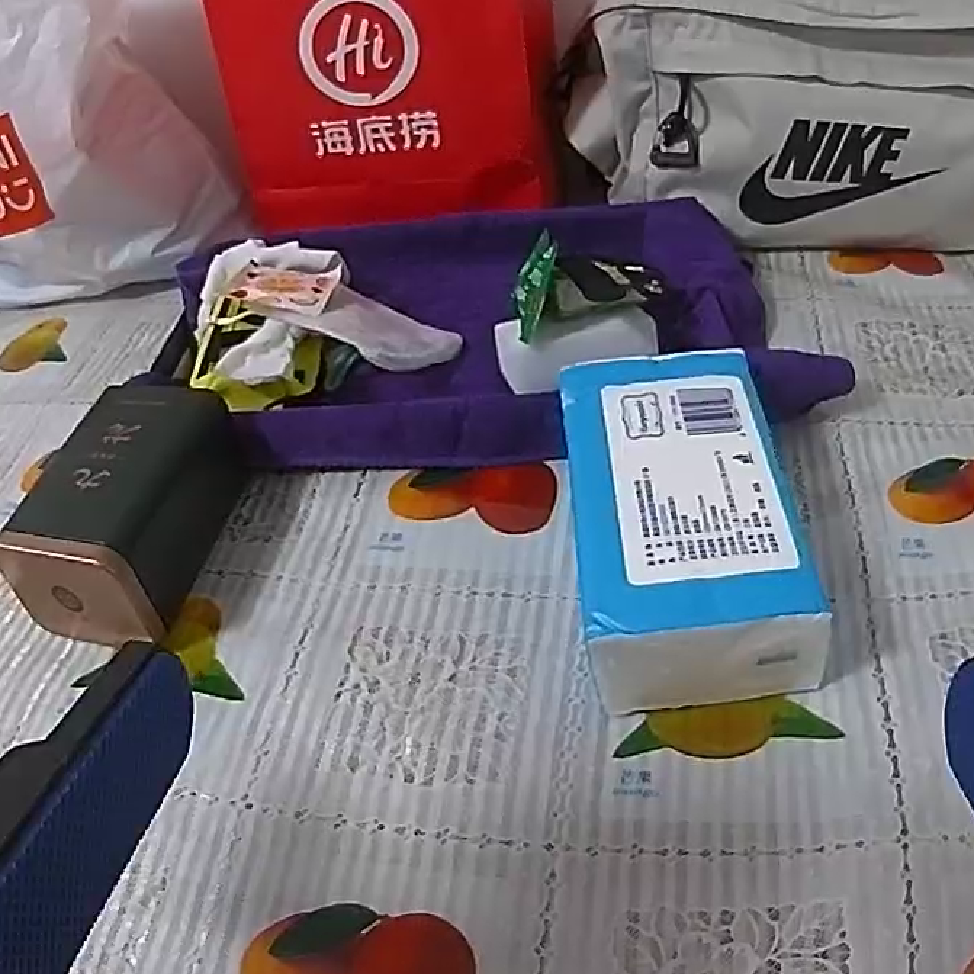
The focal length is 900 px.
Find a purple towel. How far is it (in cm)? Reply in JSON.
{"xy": [450, 269], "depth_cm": 60.6}
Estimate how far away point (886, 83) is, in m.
0.547
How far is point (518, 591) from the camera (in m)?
0.392
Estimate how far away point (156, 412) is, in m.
0.407
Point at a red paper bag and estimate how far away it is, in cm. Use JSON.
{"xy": [378, 13], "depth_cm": 54.7}
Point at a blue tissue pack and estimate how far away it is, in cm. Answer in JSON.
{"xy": [700, 590], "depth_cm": 31.0}
